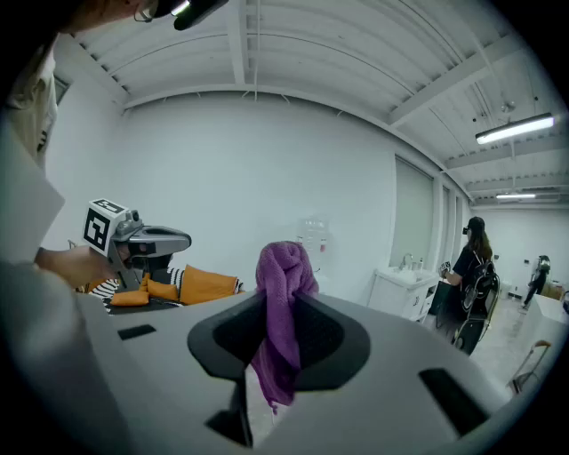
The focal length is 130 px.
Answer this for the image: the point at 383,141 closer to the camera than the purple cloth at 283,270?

No.

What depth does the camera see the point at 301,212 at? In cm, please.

140.6 cm.

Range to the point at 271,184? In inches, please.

53.0 in.

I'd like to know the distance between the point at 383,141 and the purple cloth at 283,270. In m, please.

2.538 m.

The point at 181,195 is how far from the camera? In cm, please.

118.2 cm.

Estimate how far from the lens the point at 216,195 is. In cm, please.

125.1 cm.

